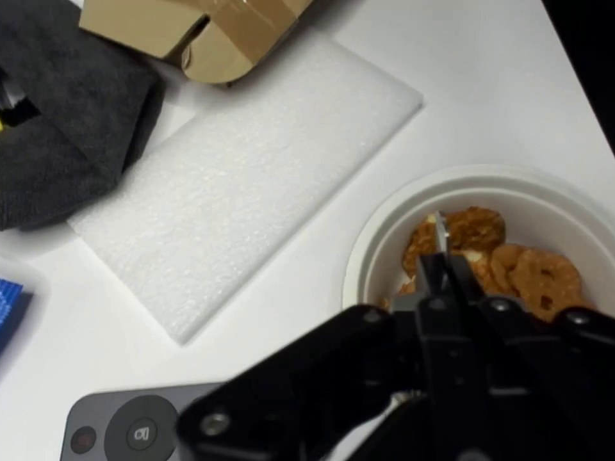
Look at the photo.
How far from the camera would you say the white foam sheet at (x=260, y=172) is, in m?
Around 0.317 metres.
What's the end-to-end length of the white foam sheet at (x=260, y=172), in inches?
Around 9.1 inches.
